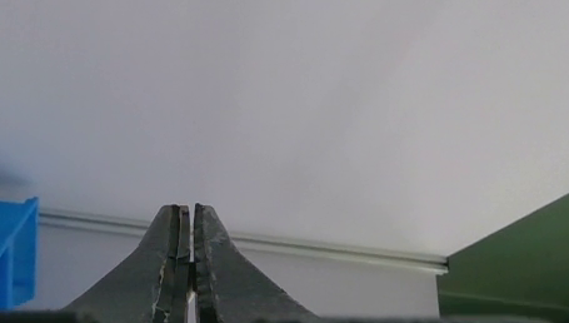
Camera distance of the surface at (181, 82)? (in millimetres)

598 mm

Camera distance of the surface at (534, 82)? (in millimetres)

580 mm

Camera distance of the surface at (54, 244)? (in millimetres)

1072 mm

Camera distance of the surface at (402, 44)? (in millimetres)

530 mm

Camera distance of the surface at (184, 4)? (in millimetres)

482 mm

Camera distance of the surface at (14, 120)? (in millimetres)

703 mm

